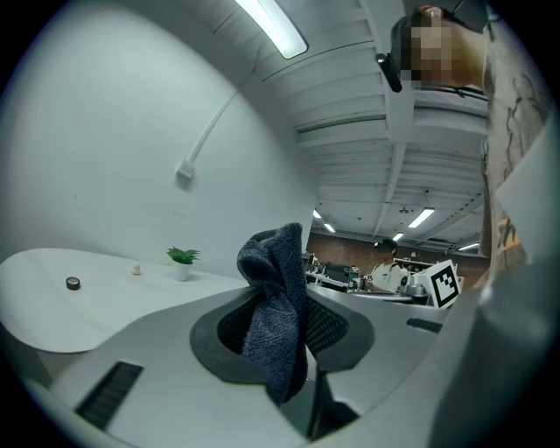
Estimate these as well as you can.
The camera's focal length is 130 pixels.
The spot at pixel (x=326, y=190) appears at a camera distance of 10.2ft.
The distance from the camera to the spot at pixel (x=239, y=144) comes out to 3.1ft.
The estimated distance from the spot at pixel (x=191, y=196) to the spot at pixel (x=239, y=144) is 1.8ft.
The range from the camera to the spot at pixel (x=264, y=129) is 3.7ft.
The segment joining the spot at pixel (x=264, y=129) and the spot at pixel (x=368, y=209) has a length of 11.7ft.
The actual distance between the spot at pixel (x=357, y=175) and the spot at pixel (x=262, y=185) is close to 6.5ft.
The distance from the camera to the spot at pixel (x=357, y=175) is 7.2ft.
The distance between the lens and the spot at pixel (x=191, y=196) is 2.4ft.
